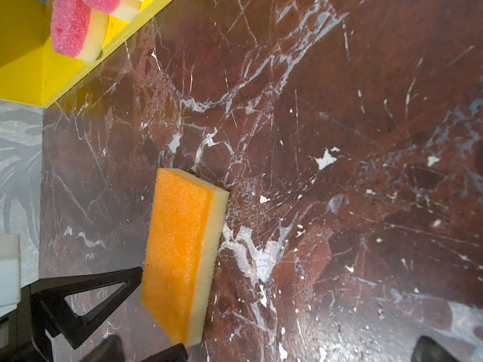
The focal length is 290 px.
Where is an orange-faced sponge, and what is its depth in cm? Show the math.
Position in the image: (188, 202)
Opposite edges: (165, 333), (194, 176)
Size in the image = √((194 - 165)² + (333 - 176)²) = 160 px
True size ≈ 11.9 cm
Depth = focal length · true size / size in the image = 290 · 11.9 / 160 = 21.6 cm
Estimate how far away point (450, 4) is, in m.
0.120
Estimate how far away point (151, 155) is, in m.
0.293
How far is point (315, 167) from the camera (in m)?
0.162
